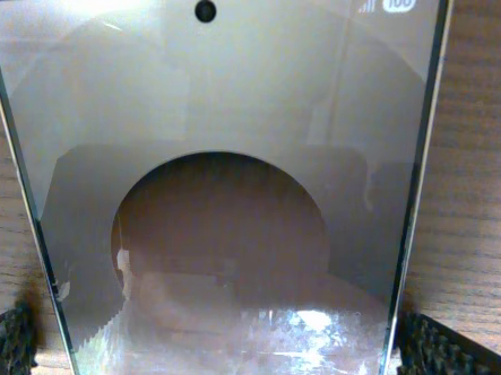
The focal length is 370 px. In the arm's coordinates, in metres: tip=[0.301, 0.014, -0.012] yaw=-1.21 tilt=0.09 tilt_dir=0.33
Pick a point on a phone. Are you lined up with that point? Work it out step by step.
Phone: pixel (217, 120)
Going straight down, the gripper lands at: (220, 333)
Gap right in the image ≈ -0.001 m
Gap up in the image ≈ 0.055 m
Image right, in the arm's axes = (cos(yaw), sin(yaw)) = (cos(-1.21), sin(-1.21)) = (0.353, -0.936)
Image up, in the arm's axes = (-sin(yaw), cos(yaw)) = (0.936, 0.353)
Move = gap right × image right + gap up × image up = -0.001 × (0.353, -0.936) + 0.055 × (0.936, 0.353) = (0.051, 0.020) m
Target = tip + move = (0.301, 0.014) + (0.051, 0.020) = (0.352, 0.034) m
Distance to move = √(0.051² + 0.020²) = 0.055 m
Lined up (within 0.02 m)? 0.055 ≥ 0.02, so no
